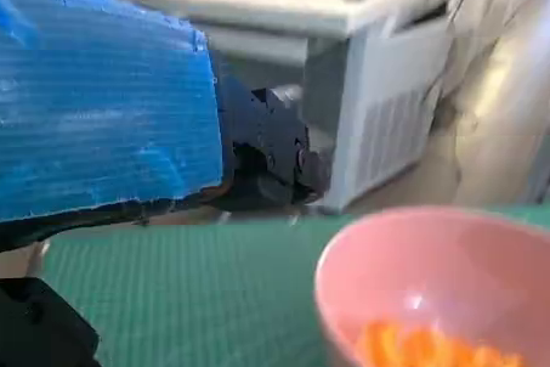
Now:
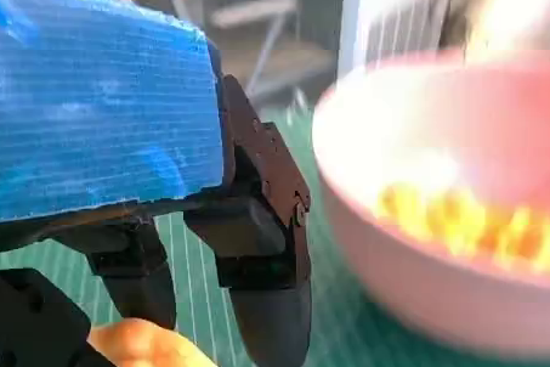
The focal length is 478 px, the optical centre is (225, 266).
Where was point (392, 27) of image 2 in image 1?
[387, 114]
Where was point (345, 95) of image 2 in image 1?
[344, 243]
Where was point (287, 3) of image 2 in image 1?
[293, 93]
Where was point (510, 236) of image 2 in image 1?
out of view
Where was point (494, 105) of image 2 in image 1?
[466, 250]
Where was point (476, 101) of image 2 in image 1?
[452, 246]
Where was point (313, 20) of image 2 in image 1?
[316, 103]
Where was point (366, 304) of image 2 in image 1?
out of view
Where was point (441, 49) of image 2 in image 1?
[432, 132]
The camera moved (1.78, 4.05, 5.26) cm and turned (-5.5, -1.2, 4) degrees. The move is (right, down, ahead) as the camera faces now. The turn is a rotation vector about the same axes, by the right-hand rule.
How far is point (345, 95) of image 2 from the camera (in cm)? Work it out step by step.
In image 1: (344, 243)
Lens distortion: small
Corrected for the turn = (344, 243) rotated by (5.5, 1.2, -4) degrees = (352, 188)
Parallax in y = 188 - 95 = 93 px
Pixels from centre = 188 - 266 = -78 px
Depth = (focal length * move down - pixels from centre * move ahead) / parallax = (478 * 4.05 - (-78) * 5.26) / 93 = (1935.9 - (-410.28)) / 93 = 2346.18 / 93 = 25.2 cm
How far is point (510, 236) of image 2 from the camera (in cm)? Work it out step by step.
In image 1: out of view, so can't triangulate
Depth: about 22.5 cm
